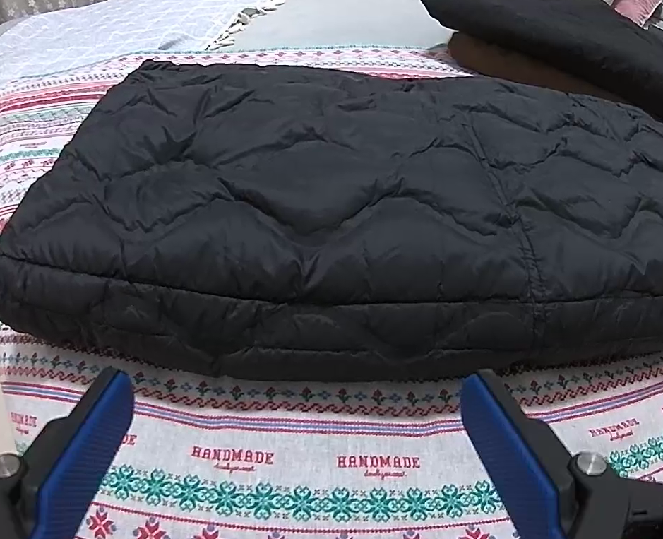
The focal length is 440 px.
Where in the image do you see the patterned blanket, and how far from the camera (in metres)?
(312, 491), 0.173 metres

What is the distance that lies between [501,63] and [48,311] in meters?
0.604

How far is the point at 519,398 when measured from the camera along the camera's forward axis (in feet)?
0.686

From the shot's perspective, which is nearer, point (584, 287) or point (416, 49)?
point (584, 287)

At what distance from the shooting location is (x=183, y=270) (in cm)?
18.2

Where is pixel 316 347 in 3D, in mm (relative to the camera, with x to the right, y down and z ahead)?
(-6, 34, 189)

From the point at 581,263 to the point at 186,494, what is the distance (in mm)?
218

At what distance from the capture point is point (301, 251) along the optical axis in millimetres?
189

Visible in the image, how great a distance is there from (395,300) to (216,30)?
28.84 inches

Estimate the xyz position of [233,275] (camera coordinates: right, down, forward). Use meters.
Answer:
(-0.042, 0.003, 0.183)

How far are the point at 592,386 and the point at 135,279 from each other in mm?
248

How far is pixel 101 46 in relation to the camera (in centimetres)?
68.3

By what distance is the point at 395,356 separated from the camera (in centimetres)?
19.1

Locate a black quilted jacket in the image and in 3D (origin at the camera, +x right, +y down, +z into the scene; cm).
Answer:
(383, 208), at (2.5, -2.9, 20.4)

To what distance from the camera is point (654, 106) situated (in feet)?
1.417

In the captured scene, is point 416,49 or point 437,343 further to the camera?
point 416,49

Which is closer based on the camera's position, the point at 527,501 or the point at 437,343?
the point at 527,501

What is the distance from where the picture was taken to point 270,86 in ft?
0.996

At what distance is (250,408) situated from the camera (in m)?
0.200
